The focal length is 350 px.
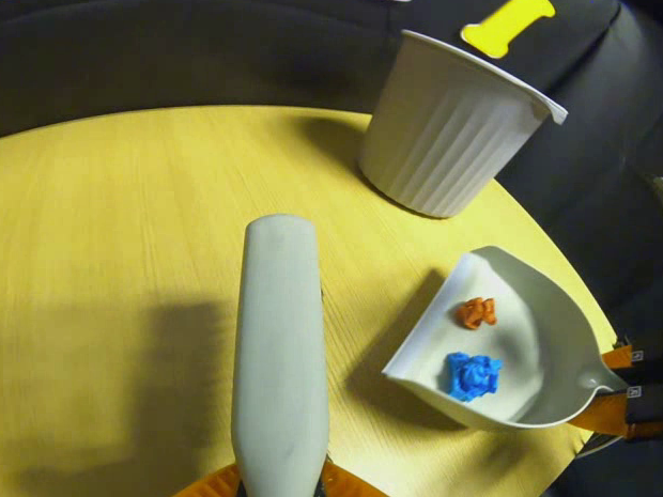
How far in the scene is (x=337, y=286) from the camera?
0.306 meters

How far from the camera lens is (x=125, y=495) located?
12.6 cm

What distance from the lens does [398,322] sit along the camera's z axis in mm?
301

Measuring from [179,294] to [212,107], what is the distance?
15.81 inches

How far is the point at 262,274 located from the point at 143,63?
45.0 cm

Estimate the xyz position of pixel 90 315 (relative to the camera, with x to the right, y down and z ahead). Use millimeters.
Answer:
(-180, 51, 206)

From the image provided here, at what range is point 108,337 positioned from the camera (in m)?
0.200

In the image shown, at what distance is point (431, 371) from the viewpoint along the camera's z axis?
0.270 m

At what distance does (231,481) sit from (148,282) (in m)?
0.199

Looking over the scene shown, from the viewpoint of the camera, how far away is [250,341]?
11.6 centimetres

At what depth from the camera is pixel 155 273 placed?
253 millimetres

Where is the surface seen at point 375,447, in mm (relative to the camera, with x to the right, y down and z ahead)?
(38, 160, 208)

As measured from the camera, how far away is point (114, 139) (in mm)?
371

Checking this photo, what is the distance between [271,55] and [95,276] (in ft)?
1.420

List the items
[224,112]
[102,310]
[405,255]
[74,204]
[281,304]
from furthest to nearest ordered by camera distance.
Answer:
[224,112] → [405,255] → [74,204] → [102,310] → [281,304]

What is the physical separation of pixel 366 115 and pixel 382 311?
514mm

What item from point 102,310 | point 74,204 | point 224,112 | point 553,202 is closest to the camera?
point 102,310

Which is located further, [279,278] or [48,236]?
[48,236]

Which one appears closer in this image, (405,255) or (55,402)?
(55,402)

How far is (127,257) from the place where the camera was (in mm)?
255

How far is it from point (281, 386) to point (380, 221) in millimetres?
317

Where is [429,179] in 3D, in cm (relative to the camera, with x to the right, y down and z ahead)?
(12.0, -9.9, 40.0)

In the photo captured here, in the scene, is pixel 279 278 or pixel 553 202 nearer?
pixel 279 278
